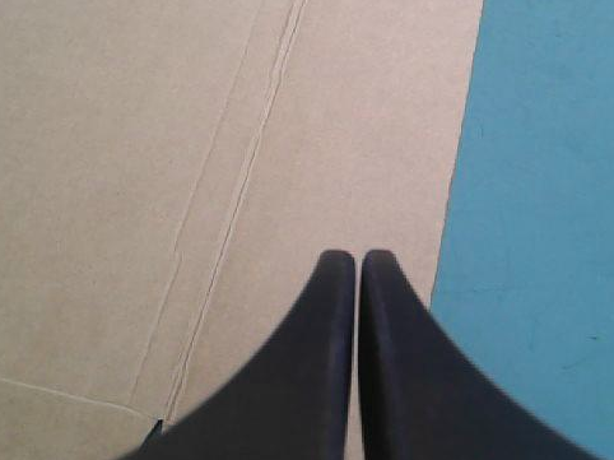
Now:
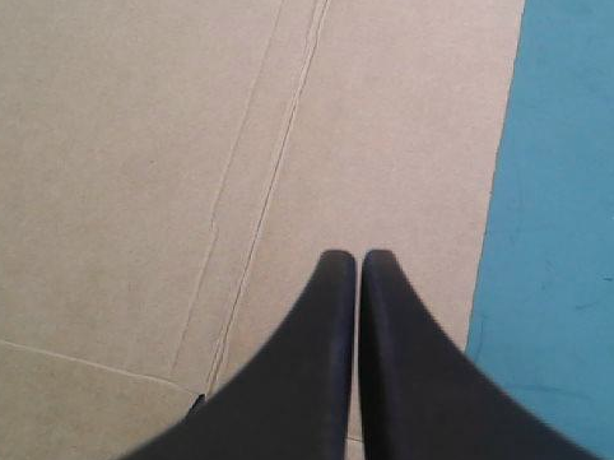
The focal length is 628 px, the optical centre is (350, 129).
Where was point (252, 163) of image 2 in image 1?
[216, 194]
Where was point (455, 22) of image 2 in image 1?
[411, 60]
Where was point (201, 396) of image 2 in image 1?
[160, 422]
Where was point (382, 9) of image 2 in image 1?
[342, 48]
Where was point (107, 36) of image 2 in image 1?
[79, 75]
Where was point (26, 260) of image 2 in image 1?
out of view
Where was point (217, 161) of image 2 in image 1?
[181, 192]
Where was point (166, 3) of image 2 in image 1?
[137, 44]
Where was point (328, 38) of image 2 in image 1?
[290, 76]
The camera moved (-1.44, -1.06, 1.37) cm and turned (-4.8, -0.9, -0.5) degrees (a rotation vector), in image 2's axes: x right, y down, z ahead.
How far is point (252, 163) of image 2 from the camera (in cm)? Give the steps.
In image 1: (216, 194)
Lens distortion: small
Corrected for the turn = (216, 194) rotated by (4.8, 0.9, 0.5) degrees = (227, 140)
Shift in x = 227 - 252 = -25 px
Pixels from centre = 227 - 350 = -123 px
Depth = (focal length × move right - pixels from centre × move ahead) / shift = (628 × (-1.44) - (-123) × 1.37) / (-25) = (-904.32 - (-168.51)) / (-25) = -735.81 / (-25) = 29.4 cm
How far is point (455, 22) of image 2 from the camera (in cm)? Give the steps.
In image 1: (411, 60)
Lens distortion: small
Corrected for the turn = (411, 60) rotated by (4.8, 0.9, 0.5) degrees = (423, 7)
Shift in x = 423 - 455 = -32 px
Pixels from centre = 423 - 350 = 73 px
Depth = (focal length × move right - pixels from centre × move ahead) / shift = (628 × (-1.44) - 73 × 1.37) / (-32) = (-904.32 - 100.01) / (-32) = -1004.33 / (-32) = 31.4 cm
